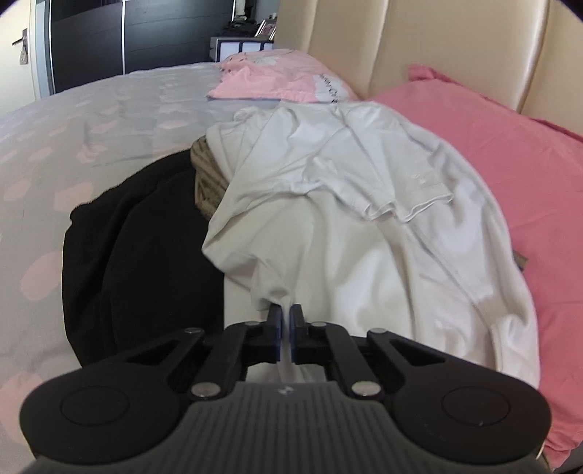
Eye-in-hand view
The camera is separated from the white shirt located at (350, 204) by 24 cm.
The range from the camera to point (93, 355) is 16 cm.
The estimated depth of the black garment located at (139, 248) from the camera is 22 cm.
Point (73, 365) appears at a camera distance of 15 cm.
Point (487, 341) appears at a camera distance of 16 cm.
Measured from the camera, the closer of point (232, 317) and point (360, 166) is point (232, 317).
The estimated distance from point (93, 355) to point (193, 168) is 25 cm.
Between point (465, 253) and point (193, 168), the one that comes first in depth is point (465, 253).
